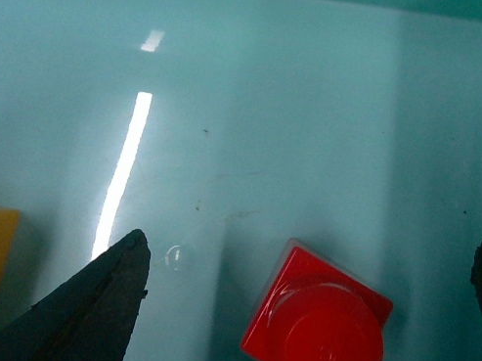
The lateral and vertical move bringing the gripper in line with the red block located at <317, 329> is 0.001 m to the right and 0.005 m down.
